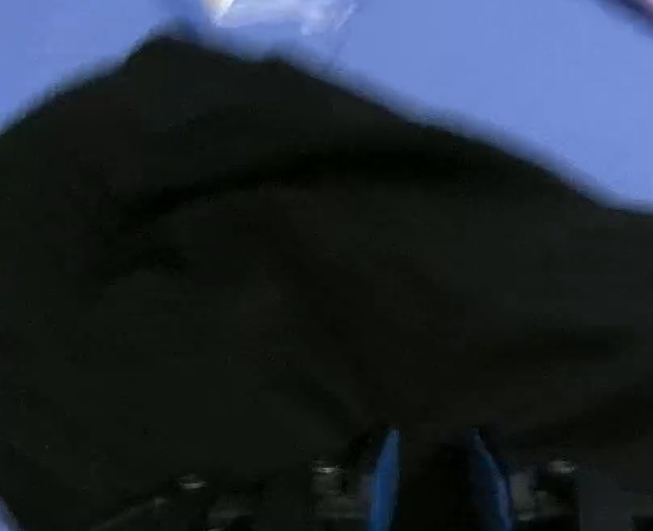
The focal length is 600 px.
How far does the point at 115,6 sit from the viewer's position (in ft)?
0.774

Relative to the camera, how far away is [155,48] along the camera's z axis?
0.180 m

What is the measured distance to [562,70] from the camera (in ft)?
1.078

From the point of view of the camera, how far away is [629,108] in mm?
331

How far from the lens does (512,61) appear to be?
1.027 feet

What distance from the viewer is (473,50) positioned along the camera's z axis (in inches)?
12.03

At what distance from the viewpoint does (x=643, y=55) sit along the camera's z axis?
0.394 meters

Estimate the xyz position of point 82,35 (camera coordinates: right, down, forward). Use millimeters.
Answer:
(-104, -94, 221)

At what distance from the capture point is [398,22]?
0.969 ft

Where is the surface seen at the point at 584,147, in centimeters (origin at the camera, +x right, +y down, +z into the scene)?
(13.1, -6.3, 28.6)

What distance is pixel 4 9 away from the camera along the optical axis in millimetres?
221

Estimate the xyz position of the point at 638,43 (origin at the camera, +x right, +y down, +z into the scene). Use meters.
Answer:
(0.238, -0.181, 0.405)
